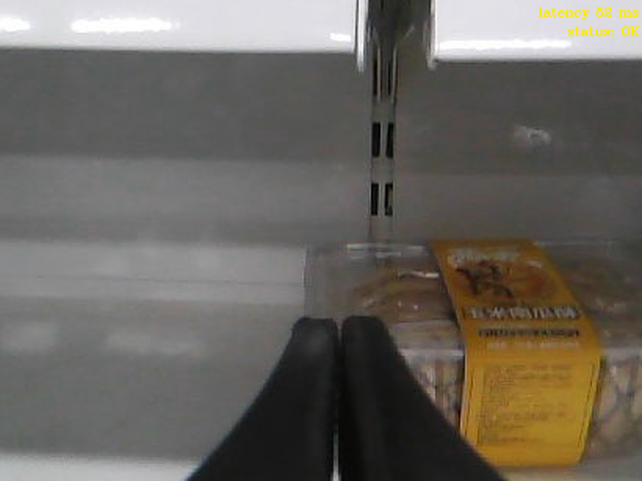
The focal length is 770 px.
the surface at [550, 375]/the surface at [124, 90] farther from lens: the surface at [124, 90]
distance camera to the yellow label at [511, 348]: 425 mm
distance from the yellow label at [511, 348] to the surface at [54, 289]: 427 mm
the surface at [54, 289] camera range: 688 mm
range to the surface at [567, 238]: 622 mm
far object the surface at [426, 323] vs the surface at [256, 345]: the surface at [256, 345]
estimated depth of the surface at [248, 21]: 252 mm
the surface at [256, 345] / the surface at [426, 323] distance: 194 mm
